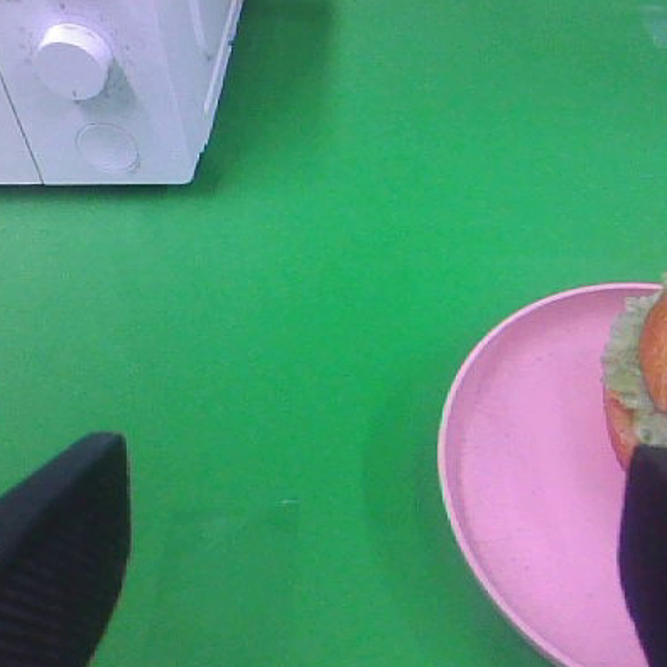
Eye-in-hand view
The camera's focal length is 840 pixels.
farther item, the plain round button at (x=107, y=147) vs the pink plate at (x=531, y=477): the plain round button
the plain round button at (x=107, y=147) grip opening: 0.034 m
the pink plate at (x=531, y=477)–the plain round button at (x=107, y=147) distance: 0.303 m
